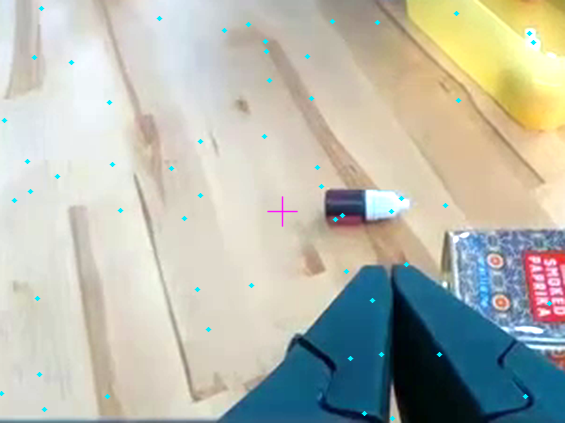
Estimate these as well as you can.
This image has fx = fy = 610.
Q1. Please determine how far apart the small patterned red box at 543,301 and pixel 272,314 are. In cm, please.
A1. About 13.9 centimeters.

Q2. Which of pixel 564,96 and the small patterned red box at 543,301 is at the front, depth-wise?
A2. The small patterned red box at 543,301.

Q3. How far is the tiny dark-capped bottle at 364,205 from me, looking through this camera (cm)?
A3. About 34.9 centimeters.

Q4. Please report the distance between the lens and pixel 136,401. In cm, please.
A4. About 31.1 centimeters.

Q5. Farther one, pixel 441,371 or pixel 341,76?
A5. Pixel 341,76.

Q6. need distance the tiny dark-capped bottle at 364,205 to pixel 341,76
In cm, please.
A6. About 13.7 centimeters.

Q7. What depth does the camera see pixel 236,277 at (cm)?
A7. About 34.9 centimeters.

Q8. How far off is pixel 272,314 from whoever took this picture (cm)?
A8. About 33.1 centimeters.

